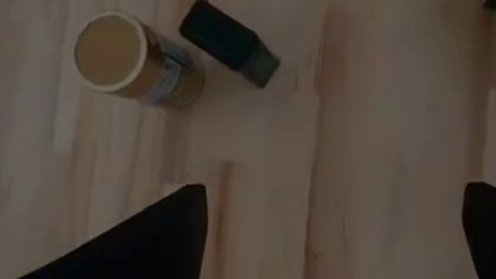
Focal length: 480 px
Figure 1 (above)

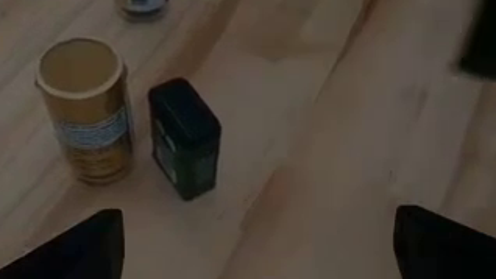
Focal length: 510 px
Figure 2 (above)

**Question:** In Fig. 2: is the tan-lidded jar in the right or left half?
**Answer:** left

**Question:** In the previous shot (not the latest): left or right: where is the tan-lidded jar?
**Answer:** left

